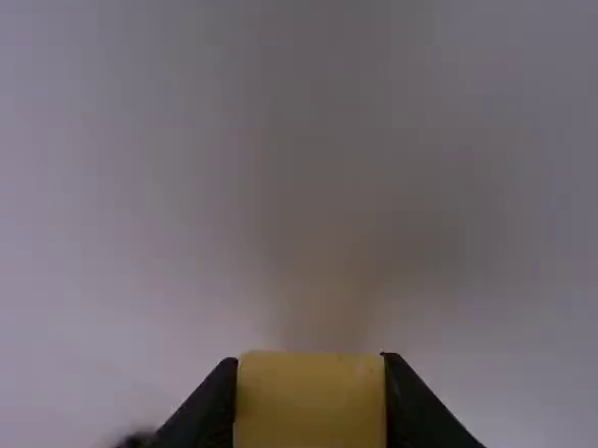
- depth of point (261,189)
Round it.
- About 11 cm
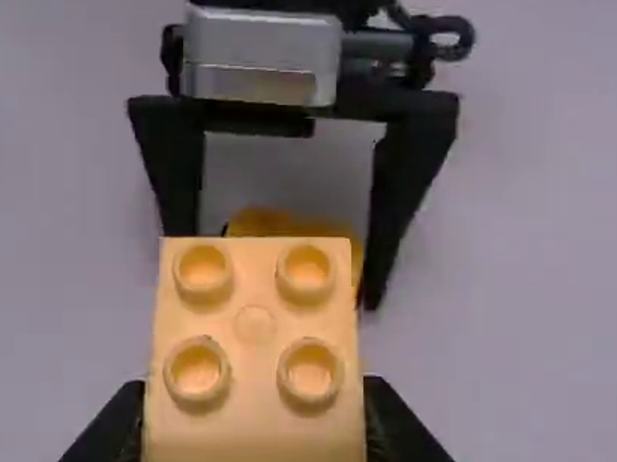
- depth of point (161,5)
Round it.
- About 37 cm
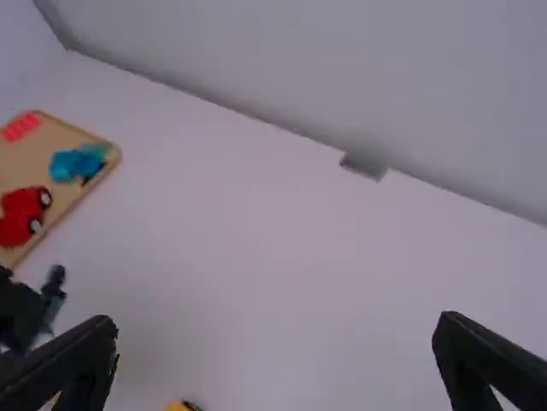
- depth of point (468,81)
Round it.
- About 36 cm
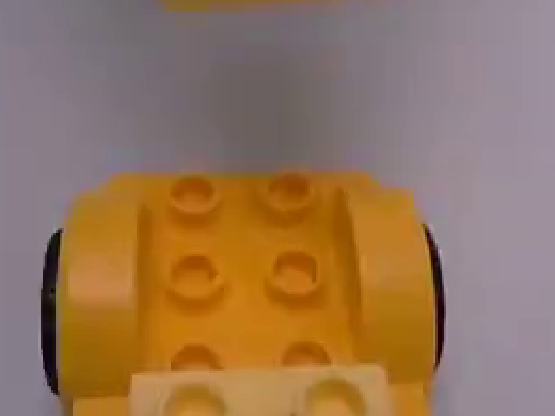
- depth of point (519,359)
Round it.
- About 15 cm
